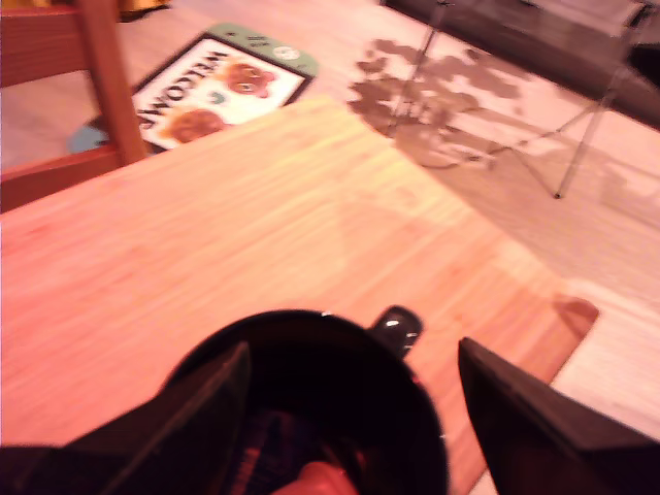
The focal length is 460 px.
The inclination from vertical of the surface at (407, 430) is 6°.
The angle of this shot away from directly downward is 40°.
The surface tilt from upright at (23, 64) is 9°.
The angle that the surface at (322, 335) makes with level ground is 80°.
